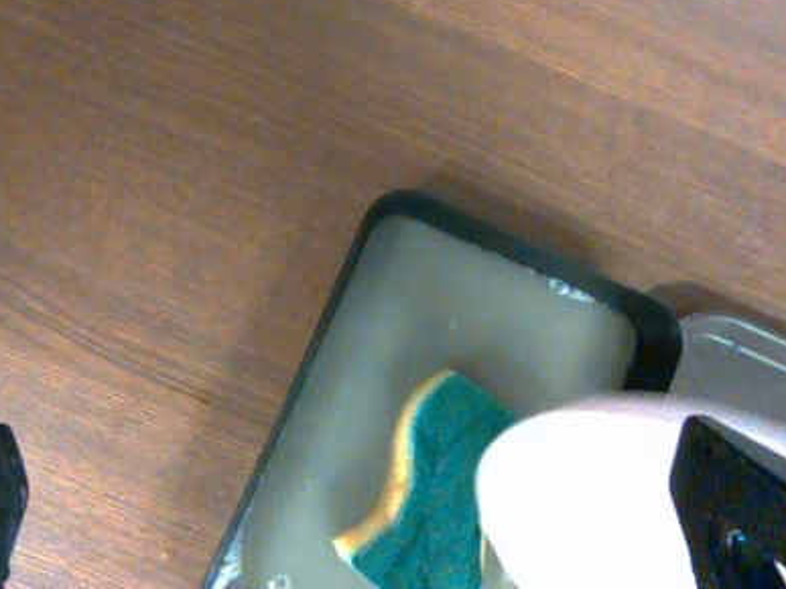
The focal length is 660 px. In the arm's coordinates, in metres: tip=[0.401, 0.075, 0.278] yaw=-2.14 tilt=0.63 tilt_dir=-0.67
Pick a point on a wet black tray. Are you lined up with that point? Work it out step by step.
Wet black tray: at (334, 346)
Spot straight below the gripper: (312, 367)
Error right in the picture: about 0.011 m
Error up in the picture: about 0.012 m
Picture right, in the arm's axes = (cos(yaw), sin(yaw)) = (cos(-2.14), sin(-2.14)) = (-0.539, -0.842)
Picture up, in the arm's axes = (-sin(yaw), cos(yaw)) = (0.842, -0.539)
Move = error right * picture right + error up * picture up = 0.011 * (-0.539, -0.842) + 0.012 * (0.842, -0.539) = (0.004, -0.016) m
Goal = tip + move = (0.401, 0.075) + (0.004, -0.016) = (0.405, 0.059) m
Length of the move = sqrt(0.004^2 + (-0.016)^2) = 0.016 m
Lined up (within 0.02 m)? 0.016 < 0.02, so yes
